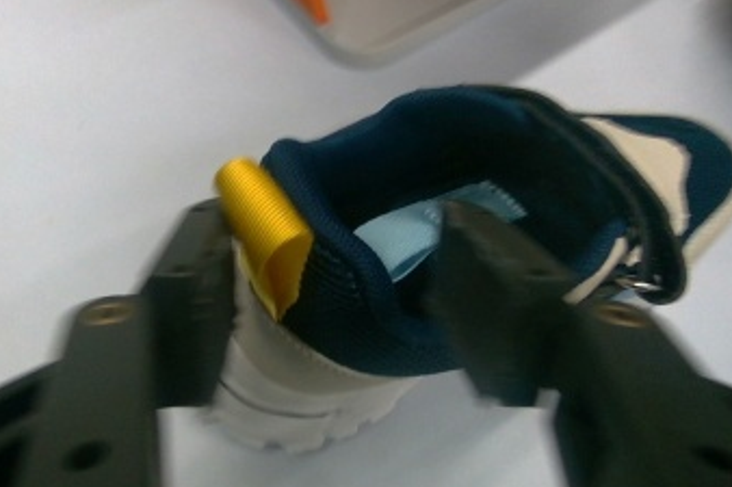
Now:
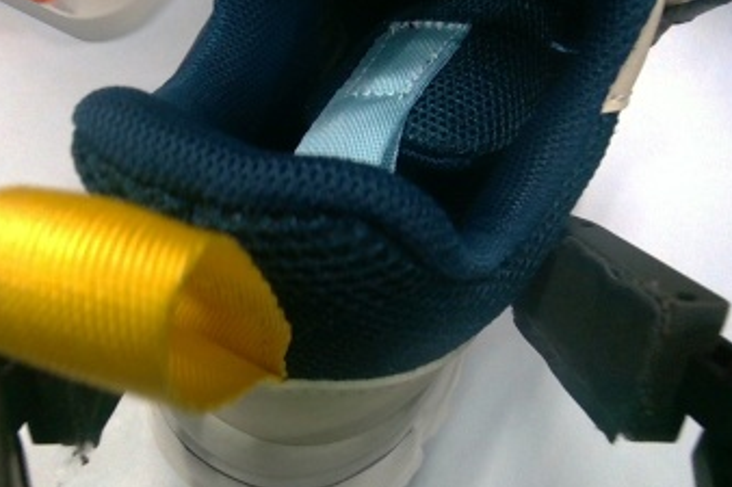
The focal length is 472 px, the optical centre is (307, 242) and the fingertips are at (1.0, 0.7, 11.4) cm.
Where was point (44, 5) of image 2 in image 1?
[318, 27]
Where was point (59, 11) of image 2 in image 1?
[323, 36]
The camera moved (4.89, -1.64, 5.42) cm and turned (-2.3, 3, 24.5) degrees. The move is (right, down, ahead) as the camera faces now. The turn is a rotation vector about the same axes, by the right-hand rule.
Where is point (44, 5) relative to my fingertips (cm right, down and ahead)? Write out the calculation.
Match in image 1: (318, 27)
Lens distortion: small
Without the rotation = (318, 27) rotated by (2.3, -3, -24.5) degrees = (198, 24)
Disparity in x = 198 - 44 = 154 px
Pixels from centre = 198 - 307 = -109 px
Depth = (focal length * move right - pixels from centre * move ahead) / disparity = (472 * 4.89 - (-109) * 5.42) / 154 = (2308.08 - (-590.78)) / 154 = 2898.86 / 154 = 18.8 cm
Right of the camera ~ -10.6 cm
Down from the camera ~ -9.6 cm
Offset = (right, down, depth) - fingertips = (-10.6, -9.6, 18.8) - (1.0, 0.7, 11.4) = (-11.6, -10.3, 7.4) cm
Is that point where the fingertips would close? no
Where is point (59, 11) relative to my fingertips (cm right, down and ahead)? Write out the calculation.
Match in image 1: (323, 36)
Lens distortion: small
Without the rotation = (323, 36) rotated by (2.3, -3, -24.5) degrees = (206, 30)
Disparity in x = 206 - 59 = 147 px
Pixels from centre = 206 - 307 = -101 px
Depth = (focal length * move right - pixels from centre * move ahead) / disparity = (472 * 4.89 - (-101) * 5.42) / 147 = (2308.08 - (-547.42)) / 147 = 2855.5 / 147 = 19.4 cm
Right of the camera ~ -10.3 cm
Down from the camera ~ -9.7 cm
Offset = (right, down, depth) - fingertips = (-10.3, -9.7, 19.4) - (1.0, 0.7, 11.4) = (-11.3, -10.4, 8.0) cm
Is that point where the fingertips would close? no
